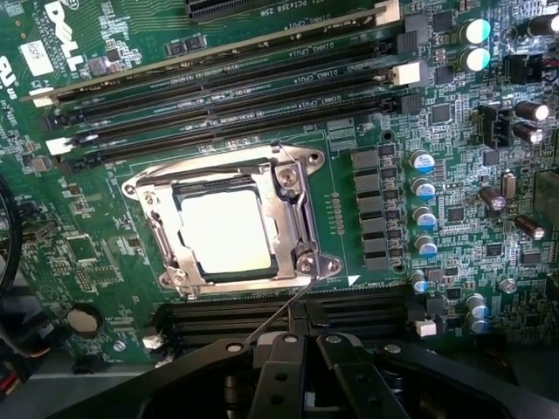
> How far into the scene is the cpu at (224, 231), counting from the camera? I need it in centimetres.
16.9 cm
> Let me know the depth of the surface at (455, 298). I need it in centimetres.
17.3 cm
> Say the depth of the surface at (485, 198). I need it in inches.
5.7 in
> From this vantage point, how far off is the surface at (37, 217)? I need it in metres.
0.193 m
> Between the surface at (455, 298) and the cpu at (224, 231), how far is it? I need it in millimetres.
121 mm
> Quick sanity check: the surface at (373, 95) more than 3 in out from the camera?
yes
